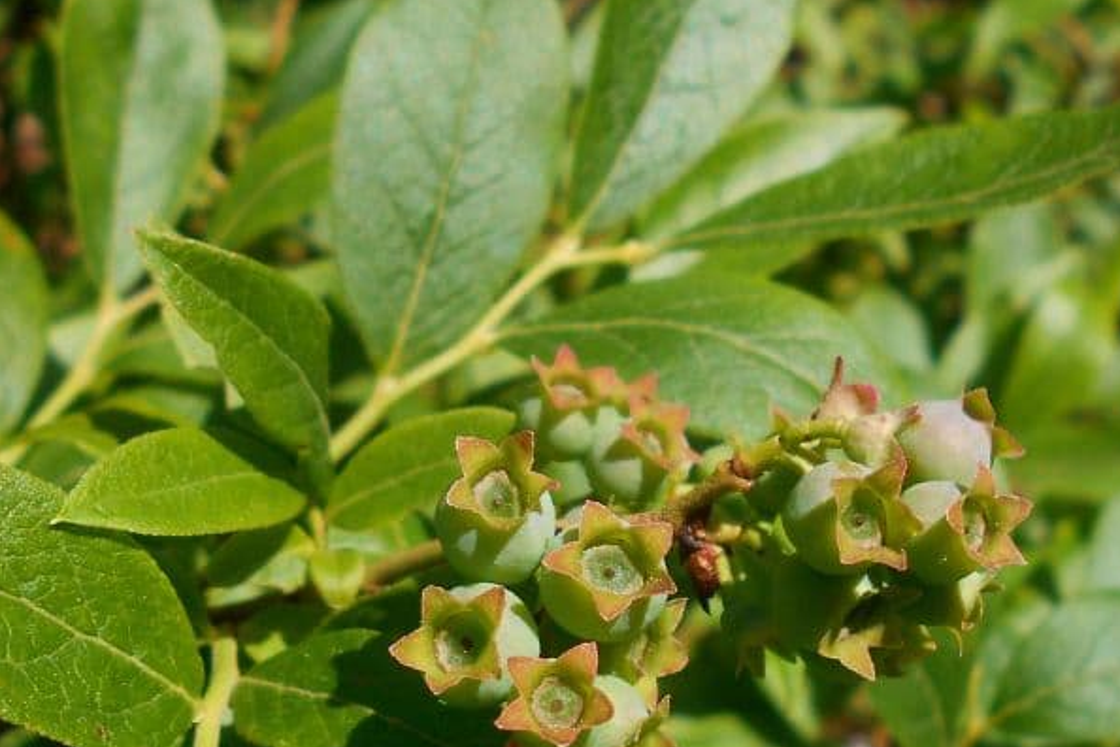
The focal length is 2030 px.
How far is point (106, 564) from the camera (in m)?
0.14
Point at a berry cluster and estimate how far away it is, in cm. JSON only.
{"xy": [736, 534], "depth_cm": 14.1}
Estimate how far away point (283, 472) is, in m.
0.15
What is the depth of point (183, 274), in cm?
14.1
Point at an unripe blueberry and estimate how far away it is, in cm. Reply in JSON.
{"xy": [468, 644], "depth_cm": 13.4}
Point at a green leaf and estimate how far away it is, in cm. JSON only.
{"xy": [951, 174], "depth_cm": 16.0}
